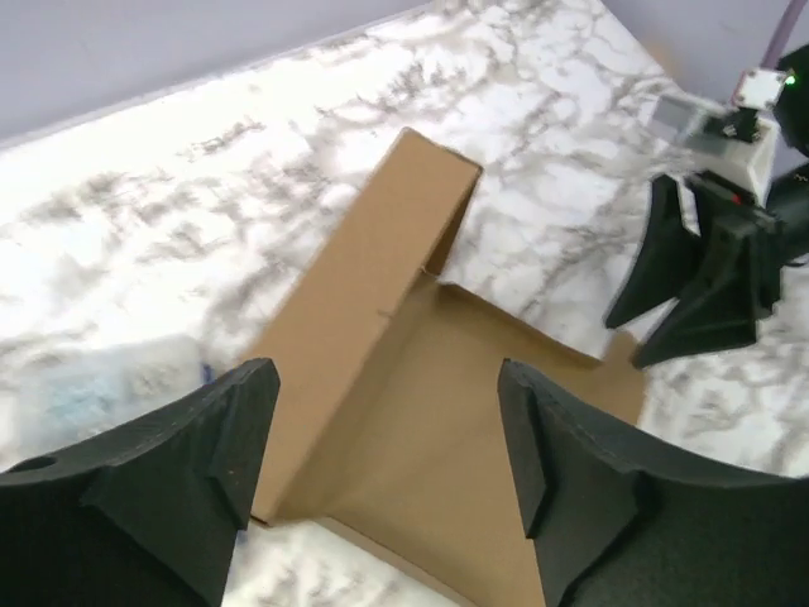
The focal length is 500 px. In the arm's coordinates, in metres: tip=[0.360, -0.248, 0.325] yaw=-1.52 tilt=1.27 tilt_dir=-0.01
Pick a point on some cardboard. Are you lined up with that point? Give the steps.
Cardboard: pixel (386, 445)
Spot straight below the gripper: (340, 466)
Gap right in the image ≈ 0.040 m
Gap up in the image ≈ 0.018 m
Image right, in the arm's axes = (cos(yaw), sin(yaw)) = (cos(-1.52), sin(-1.52)) = (0.051, -0.999)
Image up, in the arm's axes = (-sin(yaw), cos(yaw)) = (0.999, 0.051)
Move = gap right * image right + gap up * image up = 0.040 * (0.051, -0.999) + 0.018 * (0.999, 0.051) = (0.020, -0.039) m
New position = tip + move = (0.360, -0.248) + (0.020, -0.039) = (0.380, -0.287) m
Distance to move = sqrt(0.020^2 + (-0.039)^2) = 0.044 m
Lined up (within 0.02 m)? 0.044 >= 0.02, so no
